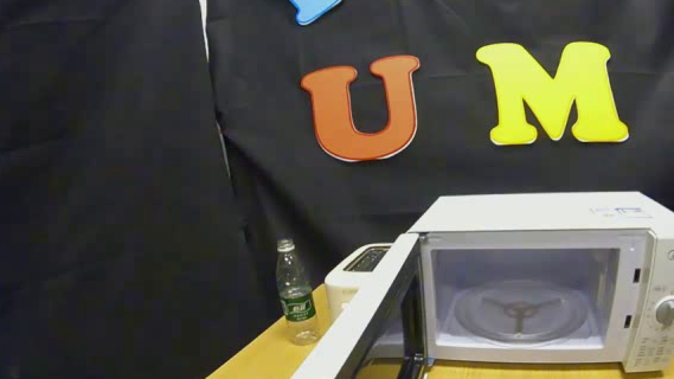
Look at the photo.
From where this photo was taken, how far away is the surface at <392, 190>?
Its depth is about 91.0 cm.
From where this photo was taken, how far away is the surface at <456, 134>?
Its depth is about 85.3 cm.
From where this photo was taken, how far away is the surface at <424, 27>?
Its depth is about 84.8 cm.
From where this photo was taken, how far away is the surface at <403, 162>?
Its depth is about 90.0 cm.
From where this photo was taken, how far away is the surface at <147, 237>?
Its depth is about 83.4 cm.
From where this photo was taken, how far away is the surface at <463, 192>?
Its depth is about 85.9 cm.
